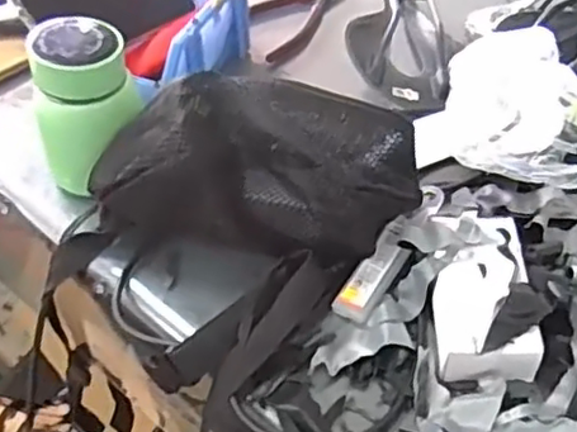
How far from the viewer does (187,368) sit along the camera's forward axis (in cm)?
48.8

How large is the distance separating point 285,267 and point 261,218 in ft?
0.131

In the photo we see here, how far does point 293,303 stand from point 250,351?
0.041 m

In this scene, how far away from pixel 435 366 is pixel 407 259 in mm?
87

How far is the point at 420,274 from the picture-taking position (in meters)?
0.513

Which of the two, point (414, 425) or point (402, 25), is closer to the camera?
point (414, 425)

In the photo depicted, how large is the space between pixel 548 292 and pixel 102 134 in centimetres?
34.9

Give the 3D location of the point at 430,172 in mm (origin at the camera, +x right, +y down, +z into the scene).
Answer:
(114, -34, 585)

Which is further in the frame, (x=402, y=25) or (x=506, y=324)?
(x=402, y=25)

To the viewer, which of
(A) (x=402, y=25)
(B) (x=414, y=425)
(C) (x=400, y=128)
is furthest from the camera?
(A) (x=402, y=25)

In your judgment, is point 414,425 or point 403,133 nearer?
point 414,425

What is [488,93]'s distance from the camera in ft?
1.943

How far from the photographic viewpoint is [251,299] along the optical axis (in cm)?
49.2

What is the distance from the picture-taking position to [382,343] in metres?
0.492

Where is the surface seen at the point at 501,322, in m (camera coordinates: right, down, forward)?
(0.138, 0.069, 0.467)

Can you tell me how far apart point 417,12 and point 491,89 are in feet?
0.741

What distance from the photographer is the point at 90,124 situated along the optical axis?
1.902 feet

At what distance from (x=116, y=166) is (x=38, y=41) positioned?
0.339ft

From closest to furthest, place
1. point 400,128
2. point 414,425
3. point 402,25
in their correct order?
point 414,425
point 400,128
point 402,25

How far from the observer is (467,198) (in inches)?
22.25

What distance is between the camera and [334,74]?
74.3 centimetres

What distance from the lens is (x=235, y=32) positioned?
2.384 ft

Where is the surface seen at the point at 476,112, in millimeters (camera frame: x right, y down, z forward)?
(155, -85, 601)
